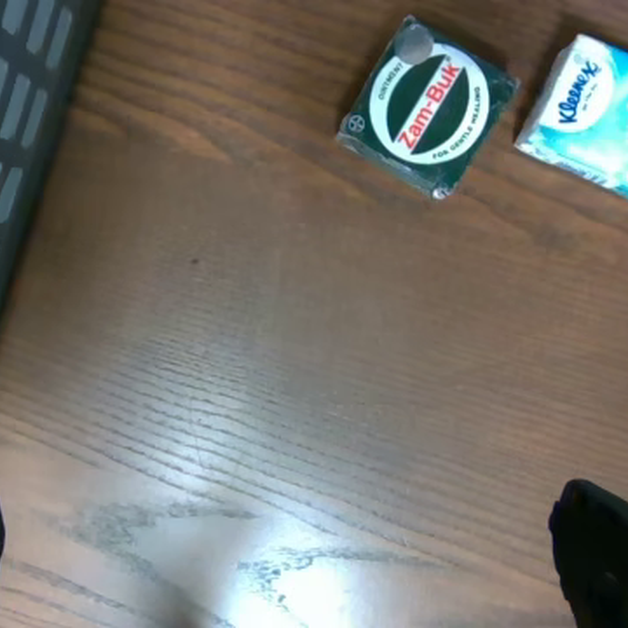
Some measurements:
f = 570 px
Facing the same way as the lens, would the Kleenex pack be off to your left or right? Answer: right
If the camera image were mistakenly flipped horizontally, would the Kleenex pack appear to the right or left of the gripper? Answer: left
